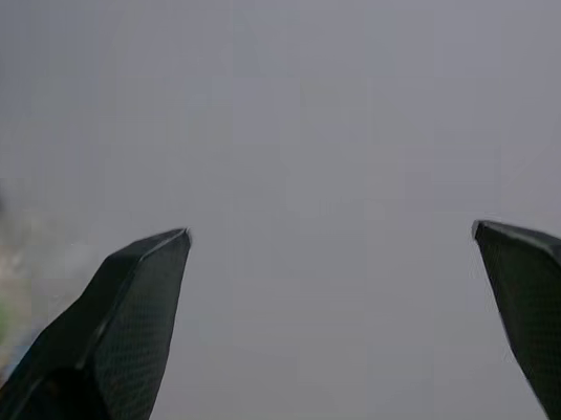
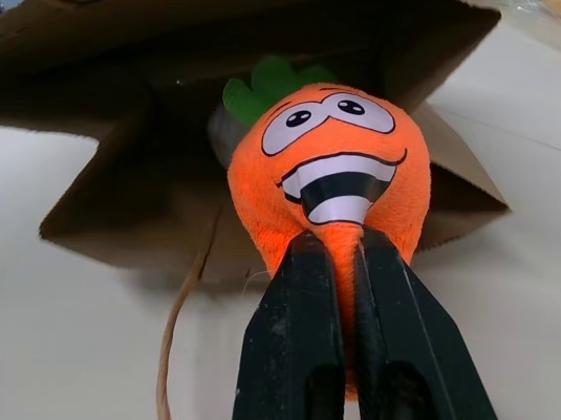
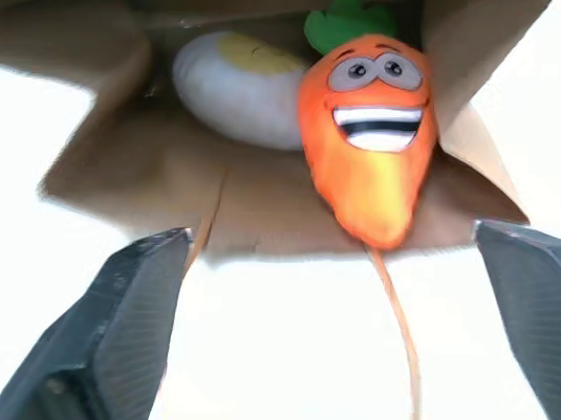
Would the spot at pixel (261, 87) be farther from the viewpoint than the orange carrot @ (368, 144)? yes
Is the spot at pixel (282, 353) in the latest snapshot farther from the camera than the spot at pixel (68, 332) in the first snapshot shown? yes
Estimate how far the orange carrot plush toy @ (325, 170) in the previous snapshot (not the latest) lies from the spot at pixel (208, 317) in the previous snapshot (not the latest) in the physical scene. roughly 13.3 cm
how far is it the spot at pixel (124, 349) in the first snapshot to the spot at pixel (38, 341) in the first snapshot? roughly 1.3 cm
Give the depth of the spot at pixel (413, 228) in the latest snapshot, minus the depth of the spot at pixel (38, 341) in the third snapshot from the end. 12.8 cm
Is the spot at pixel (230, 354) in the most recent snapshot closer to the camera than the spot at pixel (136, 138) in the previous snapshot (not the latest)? yes
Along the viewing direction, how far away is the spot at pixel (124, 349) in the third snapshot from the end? roughly 7.1 cm
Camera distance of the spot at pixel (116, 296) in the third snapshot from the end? roughly 6.8 cm
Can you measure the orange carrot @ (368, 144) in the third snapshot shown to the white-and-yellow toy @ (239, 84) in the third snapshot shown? roughly 7.9 cm
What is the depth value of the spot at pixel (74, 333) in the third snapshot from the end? roughly 6.4 cm
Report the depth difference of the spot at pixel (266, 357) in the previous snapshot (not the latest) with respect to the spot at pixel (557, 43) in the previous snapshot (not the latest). roughly -27.6 cm
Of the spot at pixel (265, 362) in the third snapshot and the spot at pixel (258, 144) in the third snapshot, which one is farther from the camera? the spot at pixel (258, 144) in the third snapshot
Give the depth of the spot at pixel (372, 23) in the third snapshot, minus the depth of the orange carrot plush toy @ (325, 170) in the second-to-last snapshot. 11.4 cm
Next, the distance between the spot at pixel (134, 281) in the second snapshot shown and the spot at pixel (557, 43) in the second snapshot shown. roughly 38.1 cm
